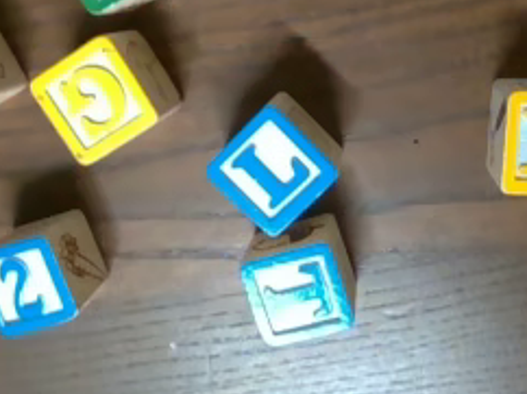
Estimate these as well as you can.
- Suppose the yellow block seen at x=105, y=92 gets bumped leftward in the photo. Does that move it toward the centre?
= no
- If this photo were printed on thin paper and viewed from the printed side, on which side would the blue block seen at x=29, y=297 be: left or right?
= left
